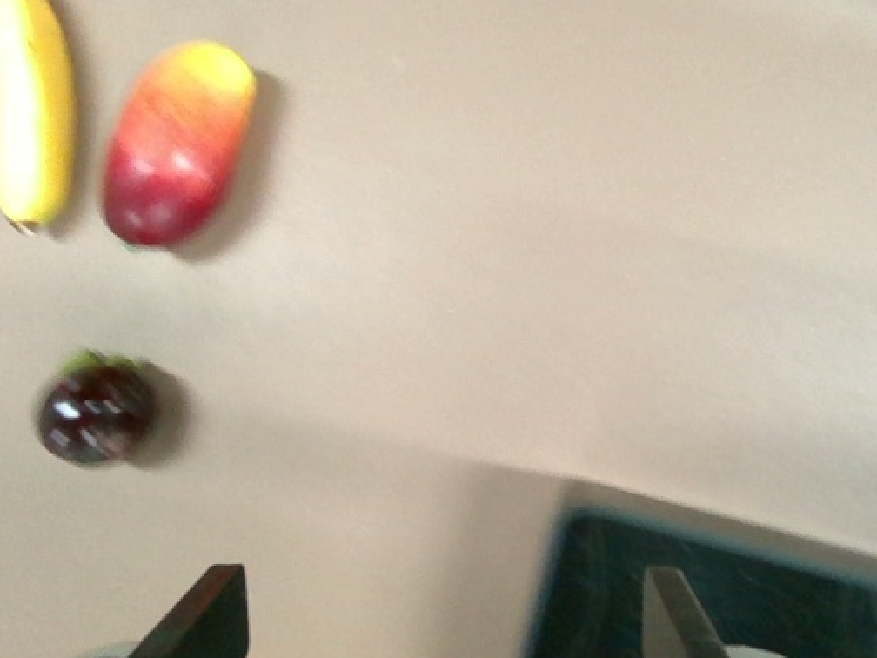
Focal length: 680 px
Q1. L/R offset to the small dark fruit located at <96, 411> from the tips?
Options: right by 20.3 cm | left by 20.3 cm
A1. left by 20.3 cm

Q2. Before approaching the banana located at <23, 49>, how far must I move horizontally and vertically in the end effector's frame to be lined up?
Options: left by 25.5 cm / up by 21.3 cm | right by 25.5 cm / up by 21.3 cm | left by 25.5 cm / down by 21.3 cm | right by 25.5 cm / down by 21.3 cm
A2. left by 25.5 cm / up by 21.3 cm

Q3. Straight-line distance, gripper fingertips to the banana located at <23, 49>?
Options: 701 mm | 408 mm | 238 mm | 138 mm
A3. 408 mm

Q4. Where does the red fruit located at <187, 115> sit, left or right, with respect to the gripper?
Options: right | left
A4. left

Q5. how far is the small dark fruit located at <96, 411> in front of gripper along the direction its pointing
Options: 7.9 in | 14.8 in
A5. 7.9 in

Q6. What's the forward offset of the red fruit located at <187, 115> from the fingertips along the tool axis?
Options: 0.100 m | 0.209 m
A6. 0.209 m

